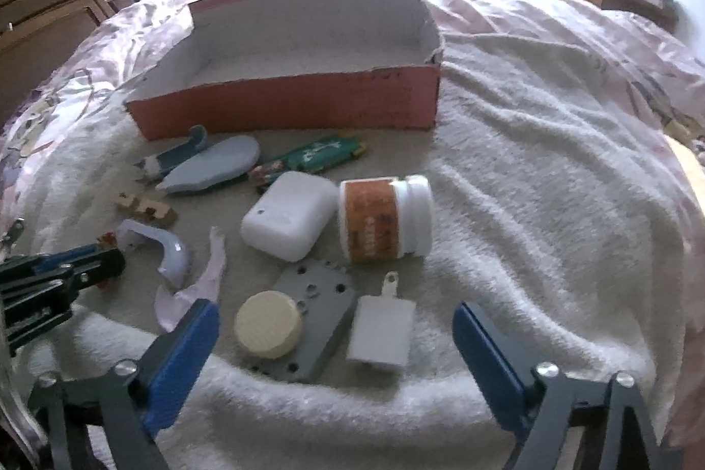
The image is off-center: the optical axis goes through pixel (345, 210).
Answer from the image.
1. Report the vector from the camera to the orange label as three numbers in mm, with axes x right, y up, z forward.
(18, -6, 137)
